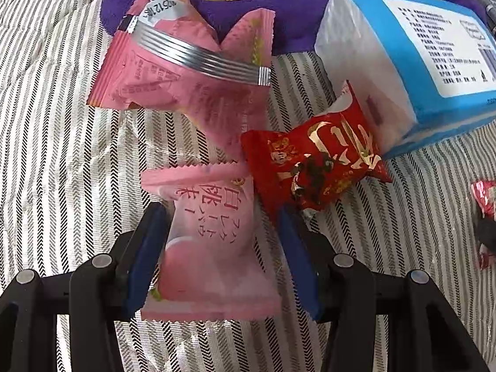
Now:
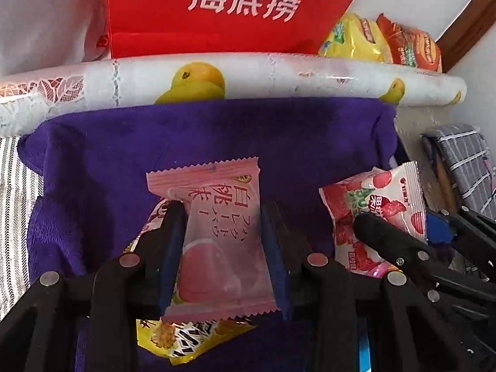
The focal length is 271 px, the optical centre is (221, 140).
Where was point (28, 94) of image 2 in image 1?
out of view
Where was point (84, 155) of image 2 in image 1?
out of view
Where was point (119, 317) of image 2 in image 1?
on the gripper
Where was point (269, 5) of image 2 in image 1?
out of view
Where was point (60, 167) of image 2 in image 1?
out of view
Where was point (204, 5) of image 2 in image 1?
out of view
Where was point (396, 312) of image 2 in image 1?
on the gripper
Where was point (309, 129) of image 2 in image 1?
out of view
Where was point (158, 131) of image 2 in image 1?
out of view
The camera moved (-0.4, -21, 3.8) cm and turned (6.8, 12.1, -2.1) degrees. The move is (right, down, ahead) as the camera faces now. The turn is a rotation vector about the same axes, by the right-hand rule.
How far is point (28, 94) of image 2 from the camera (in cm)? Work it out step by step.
Match in image 1: out of view, so can't triangulate
Depth by eye ≈ 15.3 cm
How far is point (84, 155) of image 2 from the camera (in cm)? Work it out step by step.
Match in image 1: out of view, so can't triangulate
Depth by eye ≈ 18.1 cm
